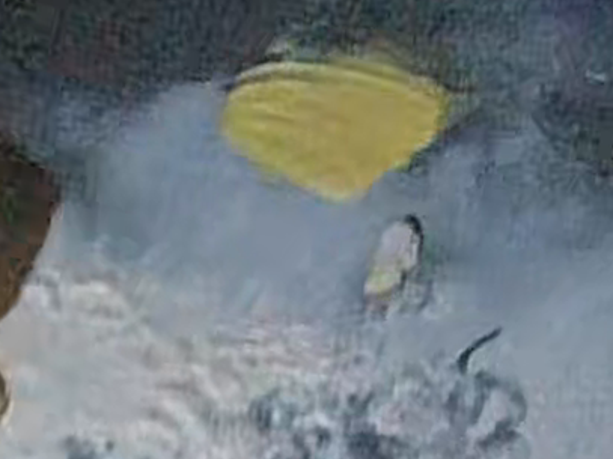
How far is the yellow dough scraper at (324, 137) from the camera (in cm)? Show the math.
Endpoints: (221, 118), (450, 118)
True size ≈ 14.8 cm
Apparent size = 450 - 221 = 229 px
Focal length ≈ 1110 px
Distance from the camera = focal length × true size / apparent size = 1110 × 14.8 / 229 = 71.7 cm
